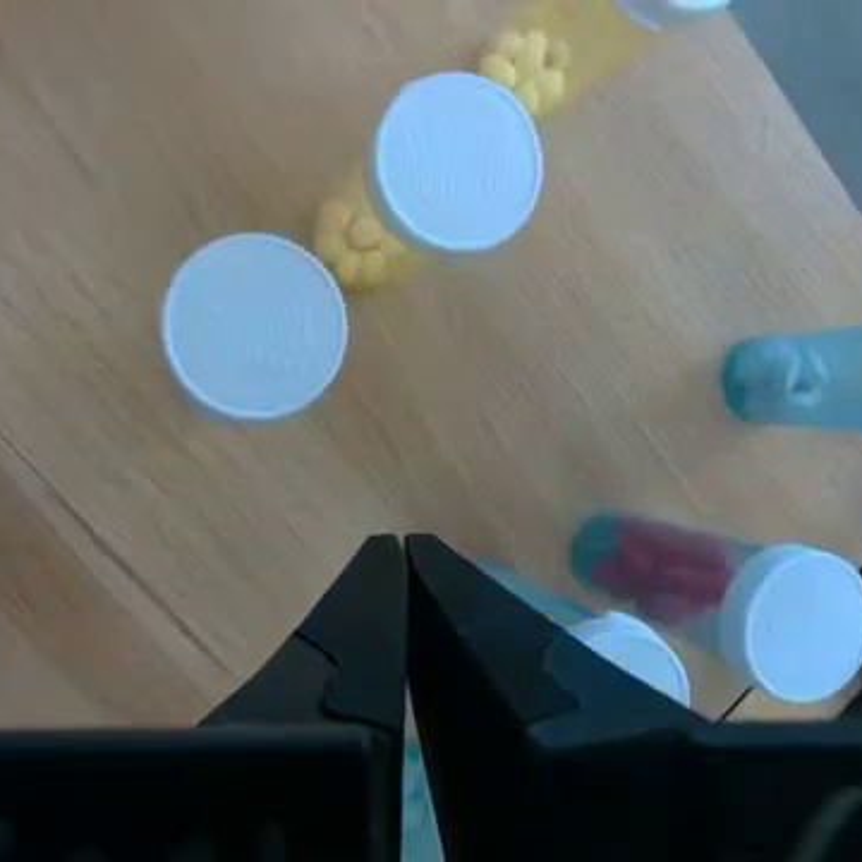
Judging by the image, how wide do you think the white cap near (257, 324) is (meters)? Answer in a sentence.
I'd estimate 0.025 meters.
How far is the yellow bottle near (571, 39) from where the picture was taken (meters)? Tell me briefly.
0.150 meters or so.
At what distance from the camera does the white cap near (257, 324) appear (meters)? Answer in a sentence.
That's 0.108 meters.
